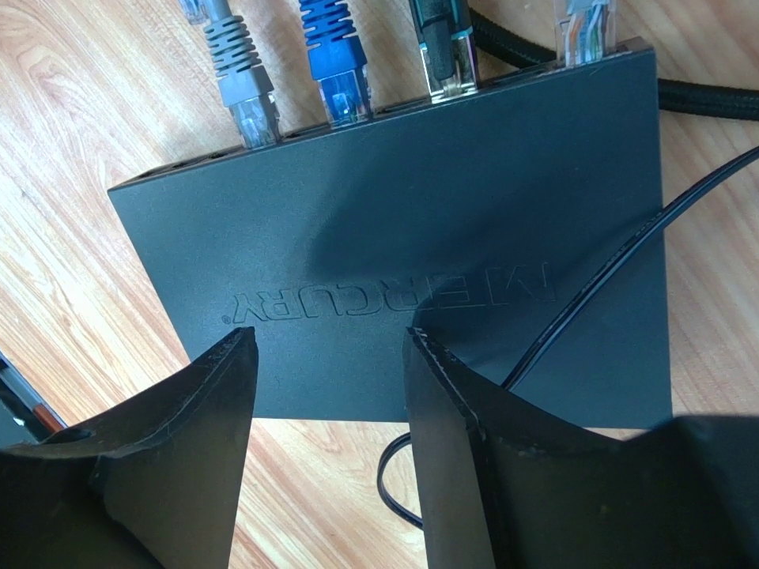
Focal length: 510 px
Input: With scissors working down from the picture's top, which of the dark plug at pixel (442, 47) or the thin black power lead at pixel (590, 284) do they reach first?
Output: the dark plug
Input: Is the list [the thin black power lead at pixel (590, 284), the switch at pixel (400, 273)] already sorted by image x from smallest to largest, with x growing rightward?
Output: no
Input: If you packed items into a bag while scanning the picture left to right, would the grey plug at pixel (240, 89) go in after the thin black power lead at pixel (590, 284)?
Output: no
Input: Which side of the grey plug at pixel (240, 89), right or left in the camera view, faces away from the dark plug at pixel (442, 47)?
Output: left
